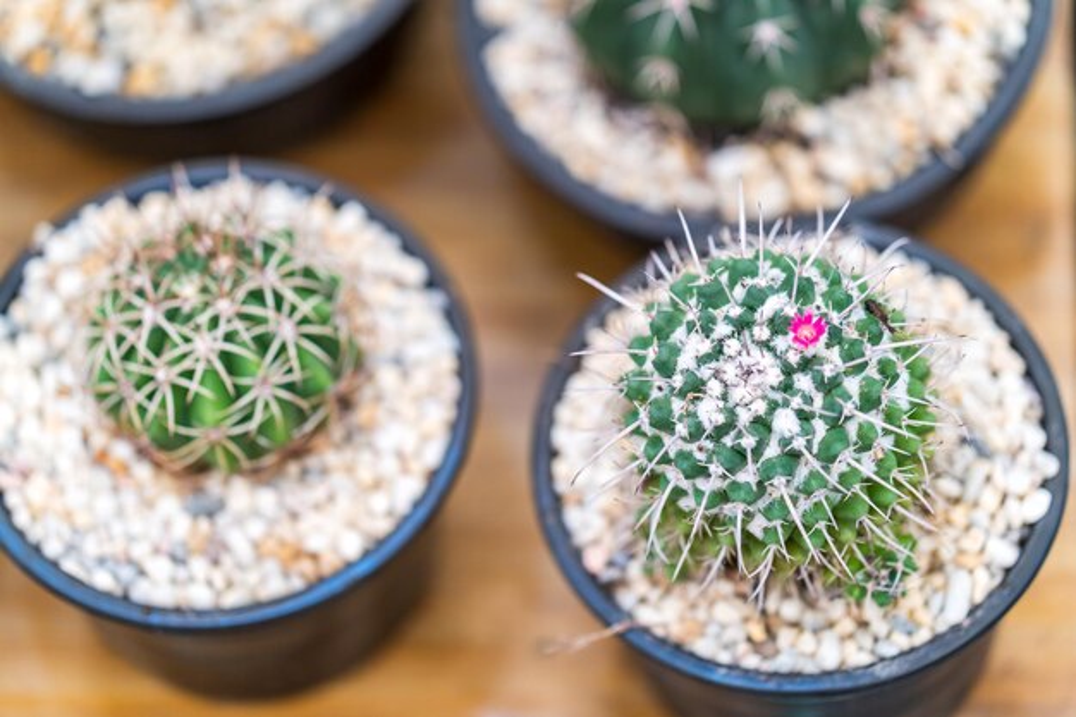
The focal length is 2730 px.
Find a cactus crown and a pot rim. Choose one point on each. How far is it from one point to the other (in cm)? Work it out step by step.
Cactus crown: at (779, 422), depth ≈ 42.9 cm
Pot rim: at (836, 678), depth ≈ 46.4 cm
Gap in the image plane ≈ 4.6 cm
Depth gap = 46.4 − 42.9 = 3.5 cm
Total distance = √(gap in the image plane² + depth gap²) = √(4.6² + 3.5²) = 5.8 cm
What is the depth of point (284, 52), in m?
0.57
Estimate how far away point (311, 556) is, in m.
0.50
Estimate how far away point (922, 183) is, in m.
0.53
